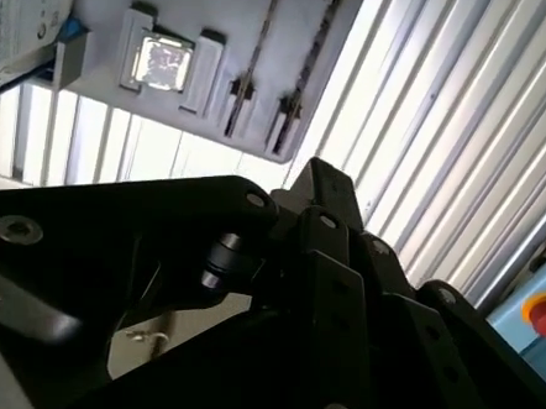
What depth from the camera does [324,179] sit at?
0.493 ft

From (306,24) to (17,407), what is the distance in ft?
0.98

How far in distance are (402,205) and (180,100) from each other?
193 mm

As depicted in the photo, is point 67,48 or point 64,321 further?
point 67,48

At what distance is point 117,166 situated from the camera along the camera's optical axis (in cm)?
39.0

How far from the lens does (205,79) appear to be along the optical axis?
339mm

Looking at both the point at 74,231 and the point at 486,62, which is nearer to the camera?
the point at 74,231

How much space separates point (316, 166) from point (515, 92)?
25.6 centimetres

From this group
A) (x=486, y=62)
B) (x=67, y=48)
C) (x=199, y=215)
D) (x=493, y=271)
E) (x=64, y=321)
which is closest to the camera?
(x=64, y=321)

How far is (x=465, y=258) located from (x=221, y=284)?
36.5 cm

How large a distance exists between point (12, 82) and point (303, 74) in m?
0.18

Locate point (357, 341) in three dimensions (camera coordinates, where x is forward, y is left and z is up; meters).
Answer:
(0.078, -0.014, -0.022)

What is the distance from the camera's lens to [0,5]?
241 millimetres

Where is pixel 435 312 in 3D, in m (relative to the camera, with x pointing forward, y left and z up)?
(0.098, -0.033, -0.022)

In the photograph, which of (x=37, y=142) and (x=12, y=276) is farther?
(x=37, y=142)

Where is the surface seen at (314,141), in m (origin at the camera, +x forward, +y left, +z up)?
(0.370, -0.032, 0.048)

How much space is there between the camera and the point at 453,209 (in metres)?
0.40

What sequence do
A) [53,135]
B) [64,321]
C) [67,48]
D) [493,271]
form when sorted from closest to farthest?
[64,321] < [67,48] < [53,135] < [493,271]

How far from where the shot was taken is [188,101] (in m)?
0.35

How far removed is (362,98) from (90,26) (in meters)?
0.19

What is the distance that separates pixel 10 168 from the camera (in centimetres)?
39.5

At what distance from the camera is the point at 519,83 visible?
339 mm

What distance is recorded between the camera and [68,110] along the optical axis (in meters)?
0.37
